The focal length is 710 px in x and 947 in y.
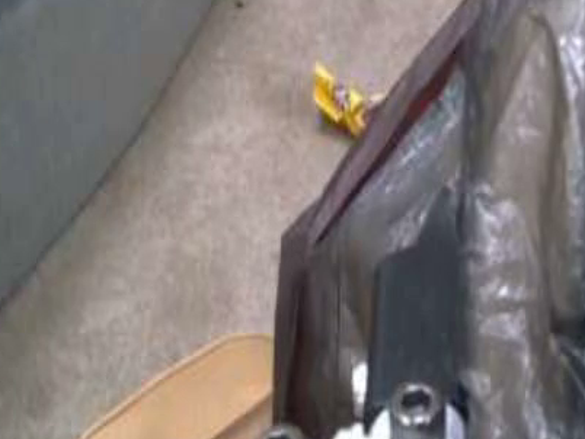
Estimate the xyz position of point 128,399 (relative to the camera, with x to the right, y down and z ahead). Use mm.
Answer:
(-109, 93, 517)

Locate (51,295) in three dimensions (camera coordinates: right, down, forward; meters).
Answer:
(-0.193, 0.047, 0.630)

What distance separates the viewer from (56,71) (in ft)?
1.921

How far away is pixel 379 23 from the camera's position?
2.934 feet

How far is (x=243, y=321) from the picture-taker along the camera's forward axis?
61.7 centimetres

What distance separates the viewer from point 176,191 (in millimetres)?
709

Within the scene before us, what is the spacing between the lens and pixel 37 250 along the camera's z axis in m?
0.619

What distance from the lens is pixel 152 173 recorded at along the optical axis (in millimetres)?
726

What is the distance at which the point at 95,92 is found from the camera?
64.7 cm

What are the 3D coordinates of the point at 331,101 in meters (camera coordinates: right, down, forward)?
(0.044, -0.095, 0.767)

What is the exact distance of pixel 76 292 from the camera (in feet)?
2.079

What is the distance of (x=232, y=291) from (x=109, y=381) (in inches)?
4.43

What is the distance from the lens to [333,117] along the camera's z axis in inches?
30.09
